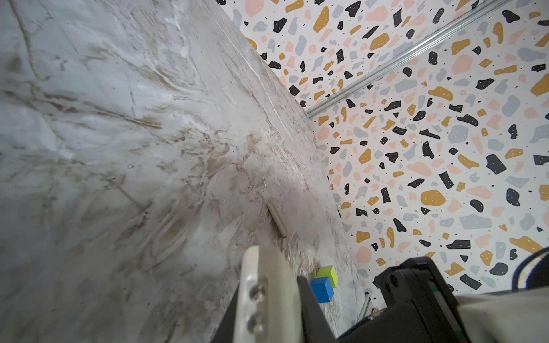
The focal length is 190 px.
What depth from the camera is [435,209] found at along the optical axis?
64.7 cm

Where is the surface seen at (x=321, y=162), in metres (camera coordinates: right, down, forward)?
(0.202, -0.067, 0.772)

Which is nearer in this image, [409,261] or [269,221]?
[409,261]

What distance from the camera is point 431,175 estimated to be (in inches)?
26.24

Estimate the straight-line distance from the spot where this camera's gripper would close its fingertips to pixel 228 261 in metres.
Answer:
0.129

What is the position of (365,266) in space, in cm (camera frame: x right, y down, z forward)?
(35.4, 30.1, 71.7)

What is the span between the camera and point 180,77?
0.245 meters

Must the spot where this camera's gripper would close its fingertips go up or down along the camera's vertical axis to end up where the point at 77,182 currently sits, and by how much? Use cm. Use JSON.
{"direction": "up", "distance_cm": 5.0}

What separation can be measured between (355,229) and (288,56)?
639 mm

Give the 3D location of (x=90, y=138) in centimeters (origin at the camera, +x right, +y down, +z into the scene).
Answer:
(-13.3, -2.9, 14.2)

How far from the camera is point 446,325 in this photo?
110mm

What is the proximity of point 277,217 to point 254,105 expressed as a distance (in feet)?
0.747

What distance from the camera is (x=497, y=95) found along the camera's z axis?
613 mm

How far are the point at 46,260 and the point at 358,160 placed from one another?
0.844m

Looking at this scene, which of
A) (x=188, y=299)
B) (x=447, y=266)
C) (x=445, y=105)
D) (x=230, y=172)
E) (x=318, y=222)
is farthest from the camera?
(x=445, y=105)

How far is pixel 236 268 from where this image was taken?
8.58 inches

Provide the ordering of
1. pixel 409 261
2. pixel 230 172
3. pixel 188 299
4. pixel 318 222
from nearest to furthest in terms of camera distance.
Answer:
pixel 409 261 < pixel 188 299 < pixel 230 172 < pixel 318 222

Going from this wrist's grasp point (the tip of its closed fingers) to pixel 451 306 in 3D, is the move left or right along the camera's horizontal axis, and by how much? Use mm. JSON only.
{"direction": "right", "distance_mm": 110}

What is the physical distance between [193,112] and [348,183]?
0.698 metres

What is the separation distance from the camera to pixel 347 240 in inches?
27.33

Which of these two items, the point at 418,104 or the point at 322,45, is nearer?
the point at 322,45

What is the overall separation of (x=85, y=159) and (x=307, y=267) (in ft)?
1.134

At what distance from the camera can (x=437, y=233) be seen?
24.99 inches

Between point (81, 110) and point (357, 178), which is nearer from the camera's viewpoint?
point (81, 110)

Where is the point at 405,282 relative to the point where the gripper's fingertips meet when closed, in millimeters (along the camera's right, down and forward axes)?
(89, 11, 32)

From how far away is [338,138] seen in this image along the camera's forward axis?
843 mm

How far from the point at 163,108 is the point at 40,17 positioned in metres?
0.093
